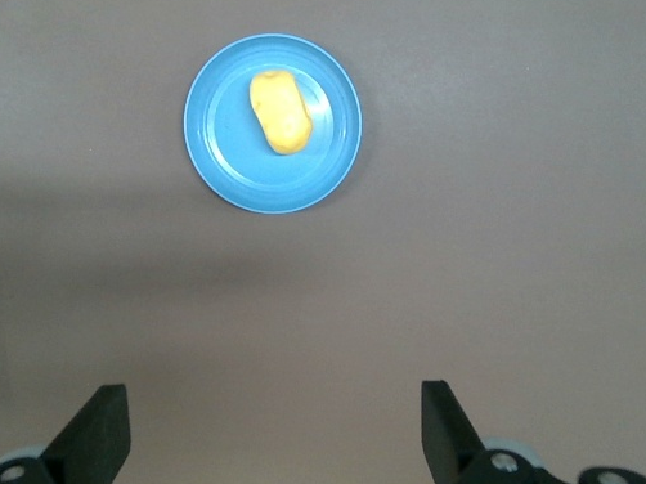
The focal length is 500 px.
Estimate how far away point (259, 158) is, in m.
0.57
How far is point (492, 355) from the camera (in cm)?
60.9
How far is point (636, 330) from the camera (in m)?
0.60
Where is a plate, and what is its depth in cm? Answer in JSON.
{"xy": [260, 180], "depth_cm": 57.4}
